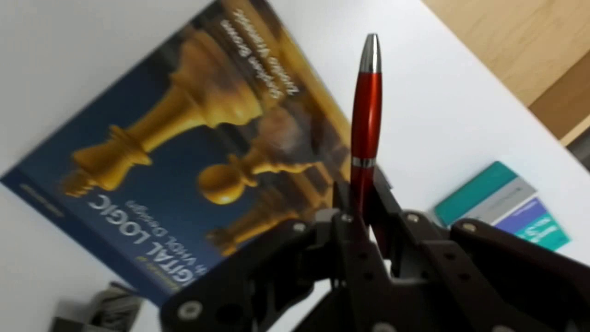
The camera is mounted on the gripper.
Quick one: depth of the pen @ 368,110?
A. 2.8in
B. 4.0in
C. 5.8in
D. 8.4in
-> C
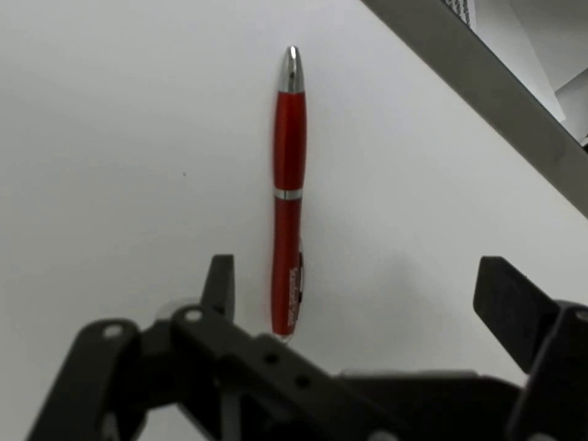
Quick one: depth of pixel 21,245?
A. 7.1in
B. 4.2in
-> A
